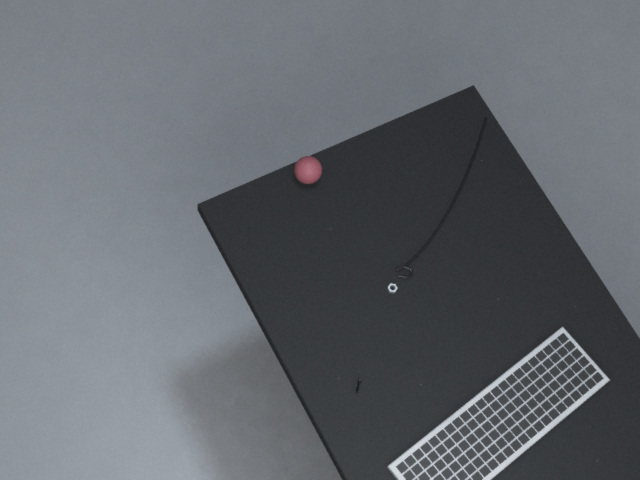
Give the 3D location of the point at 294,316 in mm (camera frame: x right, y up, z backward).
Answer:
(-47, -142, -2137)

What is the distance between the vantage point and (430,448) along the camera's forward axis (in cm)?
204.6

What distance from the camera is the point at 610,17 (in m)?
3.493

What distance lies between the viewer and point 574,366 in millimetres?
2136

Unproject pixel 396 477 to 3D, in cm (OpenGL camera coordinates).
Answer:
(13.4, -41.7, -202.7)

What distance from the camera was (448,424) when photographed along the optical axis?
2.067m

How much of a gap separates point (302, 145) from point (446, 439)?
1334mm

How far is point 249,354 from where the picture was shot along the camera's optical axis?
295.0cm

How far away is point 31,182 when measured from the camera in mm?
3079

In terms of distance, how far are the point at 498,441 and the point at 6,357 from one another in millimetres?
1374

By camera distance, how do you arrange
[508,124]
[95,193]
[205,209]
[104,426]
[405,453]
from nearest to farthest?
1. [405,453]
2. [205,209]
3. [104,426]
4. [95,193]
5. [508,124]

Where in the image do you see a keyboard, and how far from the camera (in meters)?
[506,415], 2.084 meters

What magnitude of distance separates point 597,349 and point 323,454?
3.026ft

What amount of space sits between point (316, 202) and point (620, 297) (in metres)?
1.228

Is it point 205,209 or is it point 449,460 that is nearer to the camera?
point 449,460

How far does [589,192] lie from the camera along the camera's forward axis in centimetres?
324.2

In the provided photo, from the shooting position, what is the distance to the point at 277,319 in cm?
213.1

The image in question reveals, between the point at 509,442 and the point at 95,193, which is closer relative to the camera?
the point at 509,442
